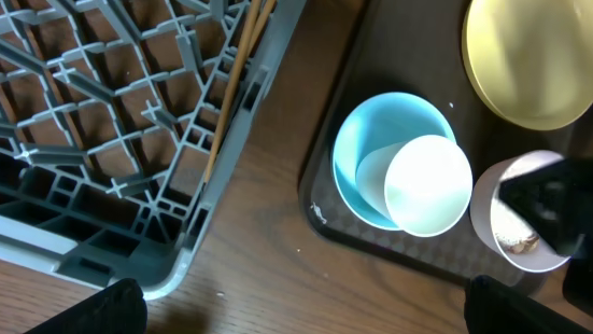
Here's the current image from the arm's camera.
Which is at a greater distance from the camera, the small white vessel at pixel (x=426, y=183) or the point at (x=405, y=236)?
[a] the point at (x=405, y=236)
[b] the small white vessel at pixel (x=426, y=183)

a

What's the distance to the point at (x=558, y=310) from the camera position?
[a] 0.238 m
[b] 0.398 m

b

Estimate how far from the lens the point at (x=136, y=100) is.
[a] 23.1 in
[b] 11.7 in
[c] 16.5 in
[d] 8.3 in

b

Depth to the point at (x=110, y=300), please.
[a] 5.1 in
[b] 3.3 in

b

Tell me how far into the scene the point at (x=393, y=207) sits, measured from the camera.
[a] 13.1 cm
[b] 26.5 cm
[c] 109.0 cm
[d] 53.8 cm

b

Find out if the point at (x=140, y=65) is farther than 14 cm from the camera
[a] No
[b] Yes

b

